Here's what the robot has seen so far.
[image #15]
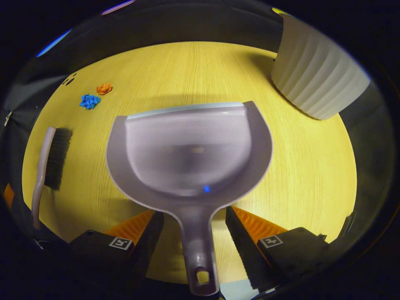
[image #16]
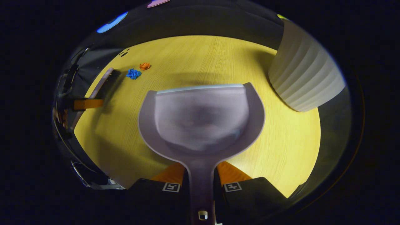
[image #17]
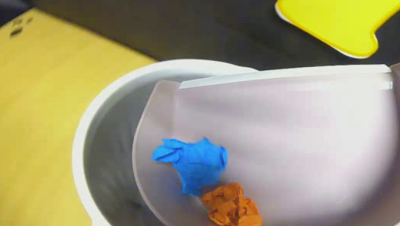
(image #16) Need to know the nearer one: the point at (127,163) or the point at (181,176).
The point at (181,176).
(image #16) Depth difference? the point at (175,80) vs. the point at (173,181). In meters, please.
0.153 m.
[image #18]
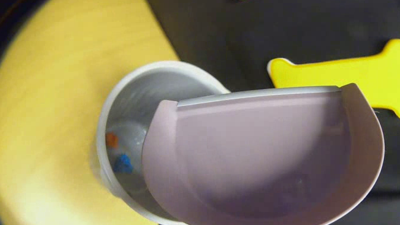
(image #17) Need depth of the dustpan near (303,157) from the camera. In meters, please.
0.145 m.
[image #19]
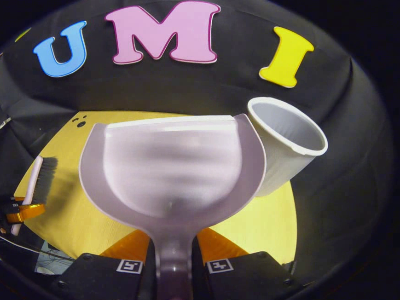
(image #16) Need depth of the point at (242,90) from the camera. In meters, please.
0.161 m.
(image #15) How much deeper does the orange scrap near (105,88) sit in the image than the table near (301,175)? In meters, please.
0.054 m.
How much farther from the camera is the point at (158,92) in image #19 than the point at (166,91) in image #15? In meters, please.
0.309 m.
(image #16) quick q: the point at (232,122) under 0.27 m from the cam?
Yes.
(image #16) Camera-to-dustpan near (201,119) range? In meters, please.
0.164 m.
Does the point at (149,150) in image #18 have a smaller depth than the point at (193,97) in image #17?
Yes.
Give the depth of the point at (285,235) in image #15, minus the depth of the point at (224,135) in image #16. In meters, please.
-0.090 m.
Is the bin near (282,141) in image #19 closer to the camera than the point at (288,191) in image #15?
No.
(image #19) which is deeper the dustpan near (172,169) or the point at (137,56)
The point at (137,56).
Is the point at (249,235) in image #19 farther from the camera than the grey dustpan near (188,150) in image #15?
Yes.
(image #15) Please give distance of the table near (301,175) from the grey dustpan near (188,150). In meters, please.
0.180 m.
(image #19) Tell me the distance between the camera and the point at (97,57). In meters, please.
0.330 m.
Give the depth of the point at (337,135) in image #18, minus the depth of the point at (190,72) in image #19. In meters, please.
-0.312 m.
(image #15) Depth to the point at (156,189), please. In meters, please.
0.152 m.
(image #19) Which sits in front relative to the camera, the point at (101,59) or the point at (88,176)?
The point at (88,176).
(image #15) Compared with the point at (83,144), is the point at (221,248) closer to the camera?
Yes.
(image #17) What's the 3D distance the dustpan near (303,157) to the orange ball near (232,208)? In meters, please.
0.059 m.
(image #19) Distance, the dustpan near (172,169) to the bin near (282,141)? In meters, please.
0.197 m.
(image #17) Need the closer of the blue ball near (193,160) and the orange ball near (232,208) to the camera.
The orange ball.
